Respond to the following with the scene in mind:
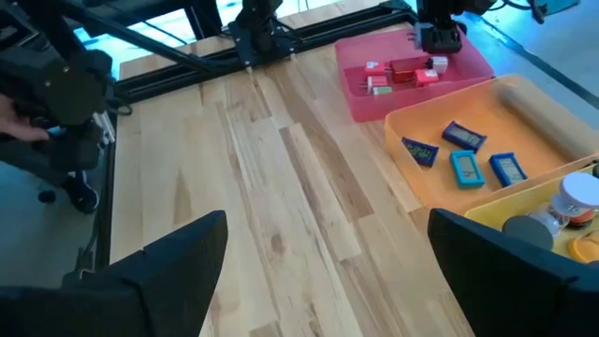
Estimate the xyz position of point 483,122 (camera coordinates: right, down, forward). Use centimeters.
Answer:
(31.9, -8.3, 53.6)

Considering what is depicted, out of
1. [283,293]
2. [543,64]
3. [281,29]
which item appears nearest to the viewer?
[283,293]

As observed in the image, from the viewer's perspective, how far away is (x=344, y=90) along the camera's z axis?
23.02 inches

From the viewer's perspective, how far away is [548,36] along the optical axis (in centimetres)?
205.7

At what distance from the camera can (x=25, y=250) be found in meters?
1.442

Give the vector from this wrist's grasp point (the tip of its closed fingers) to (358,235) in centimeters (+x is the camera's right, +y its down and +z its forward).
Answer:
(6.8, 7.9, 33.1)

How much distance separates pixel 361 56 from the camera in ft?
2.154

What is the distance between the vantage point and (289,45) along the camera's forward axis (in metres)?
0.708

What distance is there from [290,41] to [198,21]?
433 mm

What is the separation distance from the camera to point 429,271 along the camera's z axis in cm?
39.9

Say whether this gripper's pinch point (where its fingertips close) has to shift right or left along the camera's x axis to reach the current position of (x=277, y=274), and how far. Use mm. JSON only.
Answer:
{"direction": "left", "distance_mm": 49}

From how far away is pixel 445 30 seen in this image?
558mm

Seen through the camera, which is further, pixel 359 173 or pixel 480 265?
pixel 359 173

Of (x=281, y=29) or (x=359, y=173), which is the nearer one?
(x=359, y=173)

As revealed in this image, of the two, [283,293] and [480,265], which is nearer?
[480,265]

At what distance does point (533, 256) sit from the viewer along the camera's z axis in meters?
0.069

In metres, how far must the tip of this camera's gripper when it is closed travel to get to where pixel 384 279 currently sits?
0.332

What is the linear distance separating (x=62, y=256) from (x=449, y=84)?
1739mm

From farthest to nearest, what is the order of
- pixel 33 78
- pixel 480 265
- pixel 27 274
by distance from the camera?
pixel 27 274 → pixel 33 78 → pixel 480 265

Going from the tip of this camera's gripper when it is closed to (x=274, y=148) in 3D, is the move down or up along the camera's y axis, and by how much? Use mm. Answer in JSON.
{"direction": "up", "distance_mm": 56}

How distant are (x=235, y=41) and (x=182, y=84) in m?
0.168

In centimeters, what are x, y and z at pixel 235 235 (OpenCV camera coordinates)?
(-10.6, 10.2, 46.0)

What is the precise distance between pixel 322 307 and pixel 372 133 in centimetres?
31.1

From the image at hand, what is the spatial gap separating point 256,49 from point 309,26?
0.541 feet

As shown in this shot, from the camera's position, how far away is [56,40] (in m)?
0.542

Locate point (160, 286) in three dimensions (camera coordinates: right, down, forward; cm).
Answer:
(-3.1, 2.6, 6.5)

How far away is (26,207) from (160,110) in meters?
1.546
